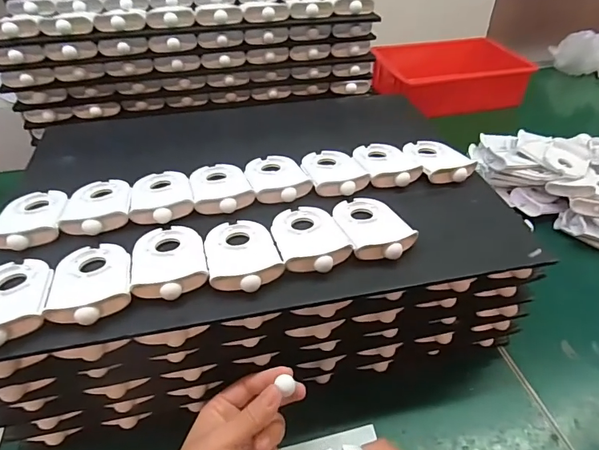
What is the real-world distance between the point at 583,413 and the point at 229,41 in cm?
57.7

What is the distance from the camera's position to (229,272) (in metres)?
0.345

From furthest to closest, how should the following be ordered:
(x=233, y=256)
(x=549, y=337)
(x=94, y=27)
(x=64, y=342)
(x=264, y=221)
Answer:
(x=94, y=27), (x=549, y=337), (x=264, y=221), (x=233, y=256), (x=64, y=342)

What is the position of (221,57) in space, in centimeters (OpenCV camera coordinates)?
(-10.1, -21.7, 57.0)

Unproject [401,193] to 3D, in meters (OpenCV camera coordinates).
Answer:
(0.106, -0.032, 0.444)

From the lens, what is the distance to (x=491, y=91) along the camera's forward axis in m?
0.852

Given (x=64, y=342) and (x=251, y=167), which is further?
(x=251, y=167)

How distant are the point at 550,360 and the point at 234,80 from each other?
517 millimetres

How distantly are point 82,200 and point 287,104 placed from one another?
1.072ft

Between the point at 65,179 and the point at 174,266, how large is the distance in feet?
0.653

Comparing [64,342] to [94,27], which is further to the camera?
[94,27]

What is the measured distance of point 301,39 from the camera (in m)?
0.585

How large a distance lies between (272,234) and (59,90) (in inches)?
14.90

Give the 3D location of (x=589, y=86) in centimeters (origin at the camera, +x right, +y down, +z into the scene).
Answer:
(71.7, -34.1, 105.6)

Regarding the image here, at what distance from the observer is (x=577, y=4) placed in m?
1.224

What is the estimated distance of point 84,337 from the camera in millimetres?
311

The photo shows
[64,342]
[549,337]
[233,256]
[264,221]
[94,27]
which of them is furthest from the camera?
[94,27]

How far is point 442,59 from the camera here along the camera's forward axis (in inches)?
35.32

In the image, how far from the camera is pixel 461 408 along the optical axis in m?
0.408

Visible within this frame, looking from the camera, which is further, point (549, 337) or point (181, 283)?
point (549, 337)

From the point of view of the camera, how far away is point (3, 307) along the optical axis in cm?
31.3

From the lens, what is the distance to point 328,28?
58.9 cm

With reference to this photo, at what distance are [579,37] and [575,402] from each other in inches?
36.37
